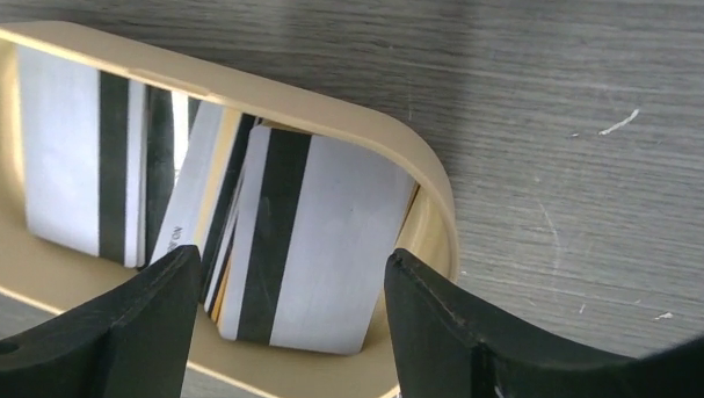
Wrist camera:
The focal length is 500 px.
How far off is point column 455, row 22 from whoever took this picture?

15.9 cm

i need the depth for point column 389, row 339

19.2 cm

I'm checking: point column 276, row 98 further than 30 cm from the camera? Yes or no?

No

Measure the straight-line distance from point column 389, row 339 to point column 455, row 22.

11.4 cm

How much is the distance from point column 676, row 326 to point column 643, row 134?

7.2 cm

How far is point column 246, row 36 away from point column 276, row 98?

3.8 cm

